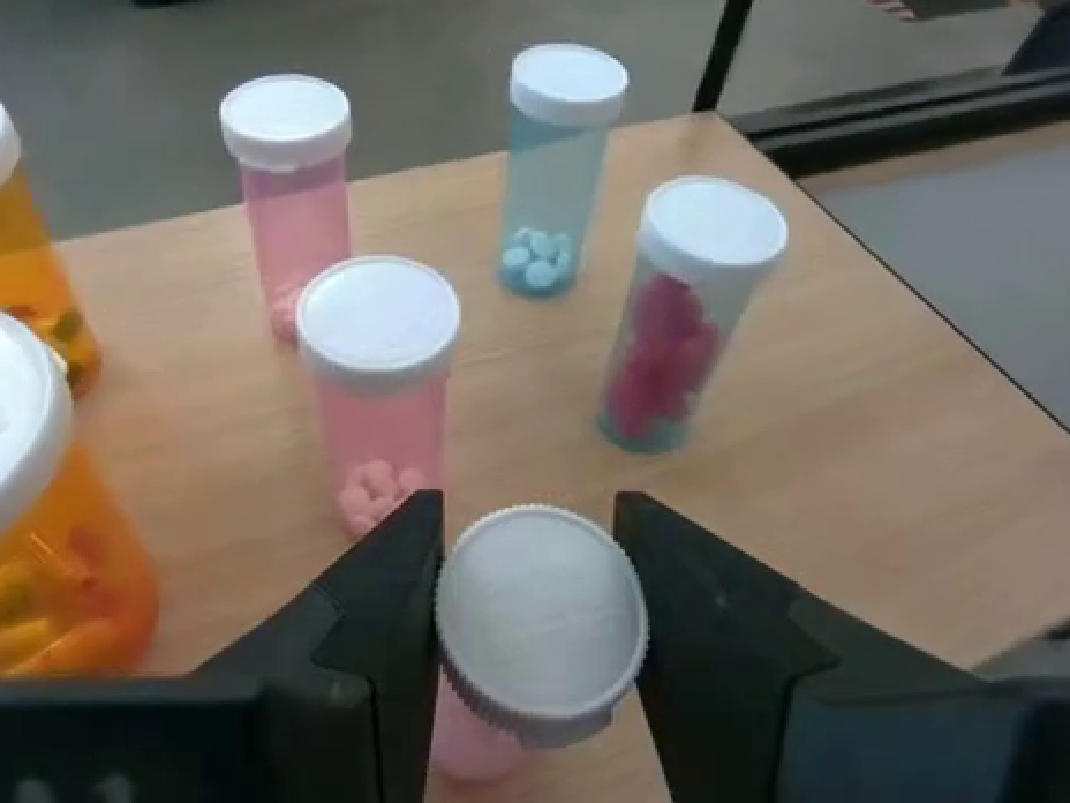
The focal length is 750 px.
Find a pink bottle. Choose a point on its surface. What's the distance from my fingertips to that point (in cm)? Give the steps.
Where the fingertips would meet: pixel (532, 525), depth ≈ 11.0 cm
Pink bottle: pixel (515, 654), depth ≈ 8.3 cm
Ahead = object depth − fingertip depth = 8.3 − 11.0 = -2.7 cm
Right of the fingertips ≈ -0.4 cm
Down from the fingertips ≈ 1.0 cm
Total distance = √(ahead² + right² + down²) = √((-2.7)² + (-0.4)² + 1.0²) = 2.9 cm
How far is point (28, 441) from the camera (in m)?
0.096
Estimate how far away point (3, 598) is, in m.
0.110
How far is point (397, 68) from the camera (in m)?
1.999
